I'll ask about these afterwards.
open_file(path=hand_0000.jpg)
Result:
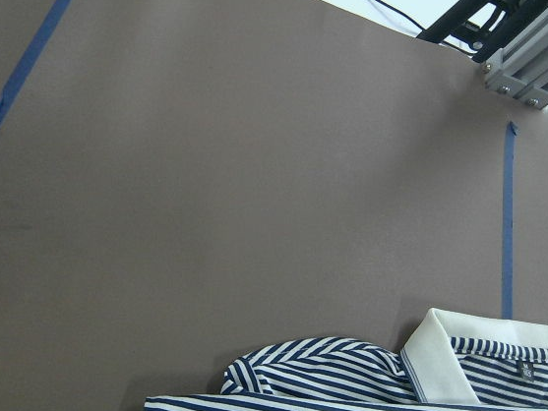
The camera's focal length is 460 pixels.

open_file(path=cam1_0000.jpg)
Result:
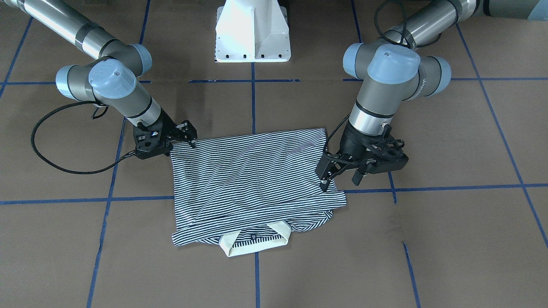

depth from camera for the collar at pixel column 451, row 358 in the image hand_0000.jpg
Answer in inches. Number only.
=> 12
